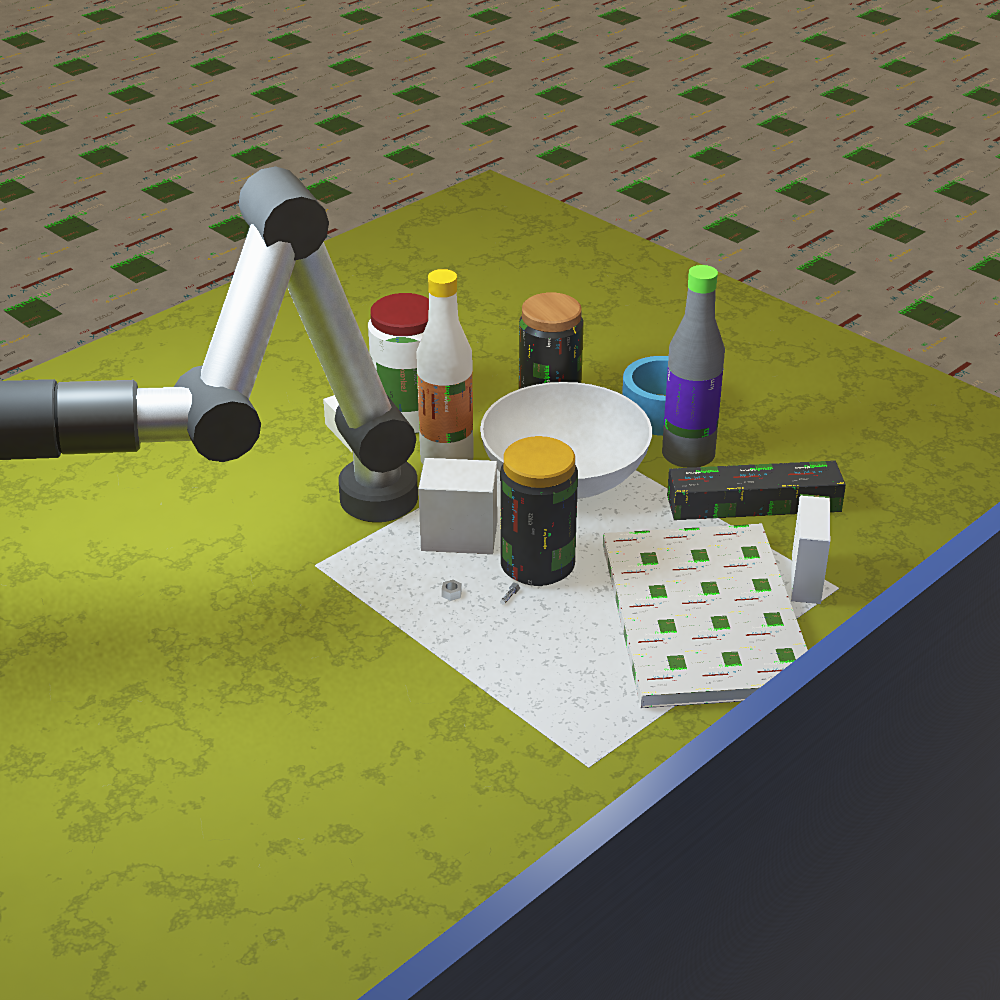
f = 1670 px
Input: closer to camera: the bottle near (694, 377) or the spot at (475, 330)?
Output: Closer: the bottle near (694, 377)
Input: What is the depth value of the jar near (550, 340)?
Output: It's 6.1 ft away.
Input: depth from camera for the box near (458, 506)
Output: 5.6 ft from the camera.
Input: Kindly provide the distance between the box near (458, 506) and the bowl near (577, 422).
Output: Looks like 0.8 ft.
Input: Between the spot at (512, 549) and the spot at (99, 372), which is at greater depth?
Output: Looks like the spot at (99, 372).
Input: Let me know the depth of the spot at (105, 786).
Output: About 4.8 ft.
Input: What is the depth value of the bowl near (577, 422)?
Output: The bowl near (577, 422) sits about 6.2 ft away.
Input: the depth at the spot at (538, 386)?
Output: It's roughly 6.2 ft from the lens.
